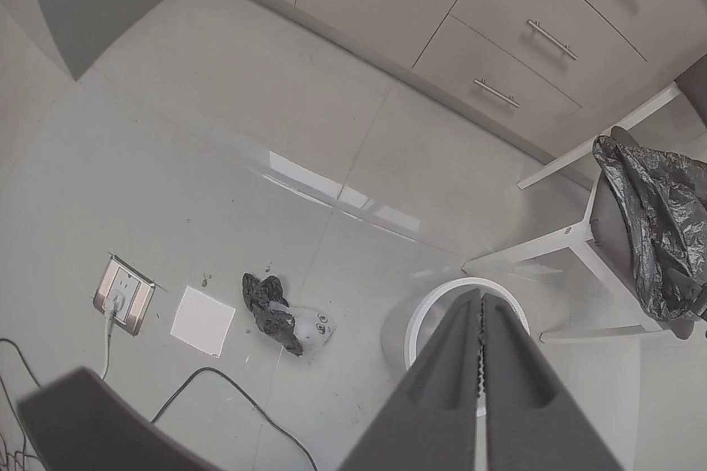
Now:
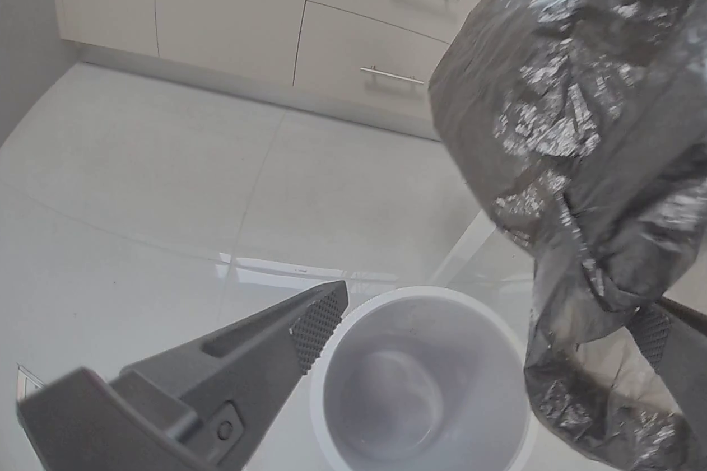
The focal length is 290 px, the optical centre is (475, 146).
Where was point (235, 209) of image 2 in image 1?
[343, 162]
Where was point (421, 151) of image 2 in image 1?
[493, 147]
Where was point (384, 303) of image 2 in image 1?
[461, 284]
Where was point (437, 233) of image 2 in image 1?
[486, 223]
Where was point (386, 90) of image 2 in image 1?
[486, 98]
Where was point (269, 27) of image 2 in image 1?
[408, 21]
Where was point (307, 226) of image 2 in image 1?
[396, 191]
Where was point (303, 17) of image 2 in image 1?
[440, 25]
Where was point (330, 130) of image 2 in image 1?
[427, 110]
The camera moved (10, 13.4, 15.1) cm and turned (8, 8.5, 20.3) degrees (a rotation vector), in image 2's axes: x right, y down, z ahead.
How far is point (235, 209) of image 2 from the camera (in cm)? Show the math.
In image 1: (343, 162)
Lens distortion: too large to triangulate
Depth ≈ 46.5 cm
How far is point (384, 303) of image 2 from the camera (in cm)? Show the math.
In image 1: (461, 284)
Lens distortion: too large to triangulate
Depth ≈ 27.1 cm
